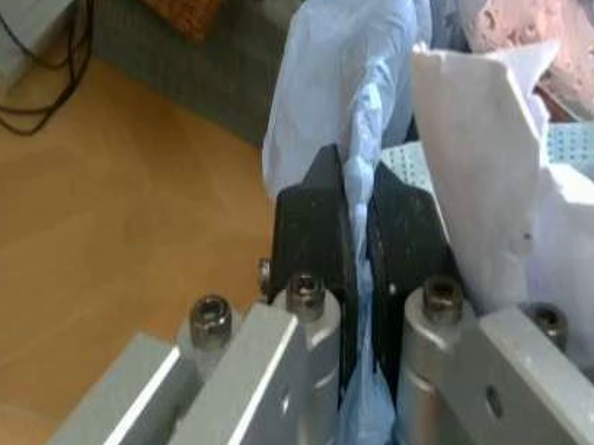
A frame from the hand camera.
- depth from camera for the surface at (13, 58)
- 91.3 centimeters
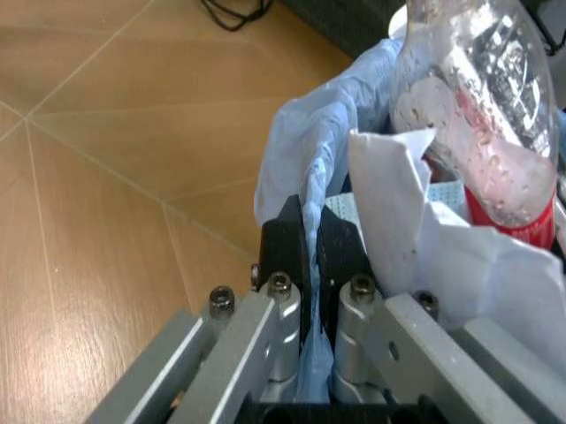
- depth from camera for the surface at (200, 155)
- 46.7 centimeters
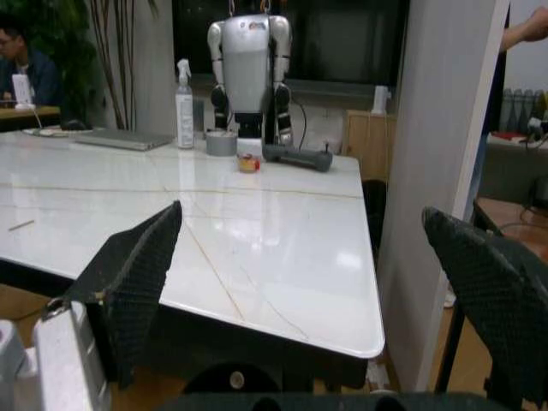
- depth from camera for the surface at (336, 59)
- 218.6 centimeters
